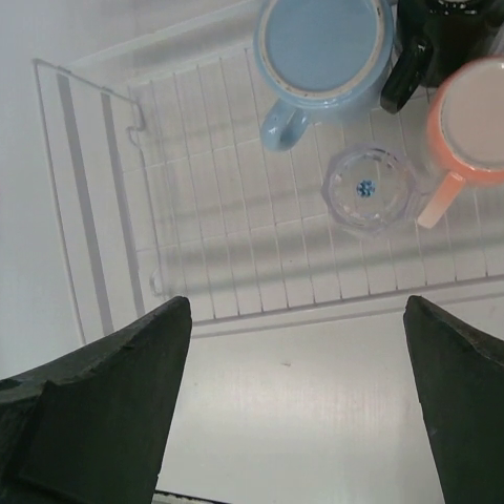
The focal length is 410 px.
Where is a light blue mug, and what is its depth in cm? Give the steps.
Pixel: (318, 47)
Edges: (261, 75), (385, 75)
Size in pixels = 385 - 261 = 124 px
Physical size ~ 9.0 cm
Depth = focal length * physical size / size in pixels = 410 * 9.0 / 124 = 29.8 cm
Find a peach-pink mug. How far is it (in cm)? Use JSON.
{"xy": [497, 110], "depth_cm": 26.3}
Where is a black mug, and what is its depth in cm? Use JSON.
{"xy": [437, 30], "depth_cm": 26.5}
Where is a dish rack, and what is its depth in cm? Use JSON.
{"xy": [174, 209], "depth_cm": 46.9}
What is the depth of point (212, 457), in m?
0.482
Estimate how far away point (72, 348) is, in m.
0.516
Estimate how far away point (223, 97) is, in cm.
44.5
